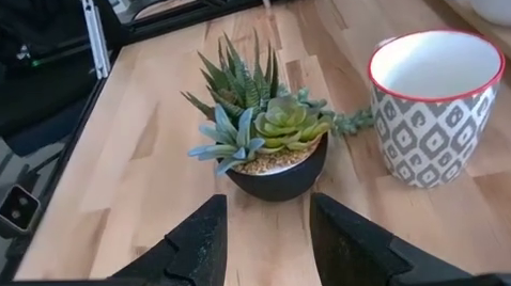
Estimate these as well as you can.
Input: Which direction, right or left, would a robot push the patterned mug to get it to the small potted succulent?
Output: left
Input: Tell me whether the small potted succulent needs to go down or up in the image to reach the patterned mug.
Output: up
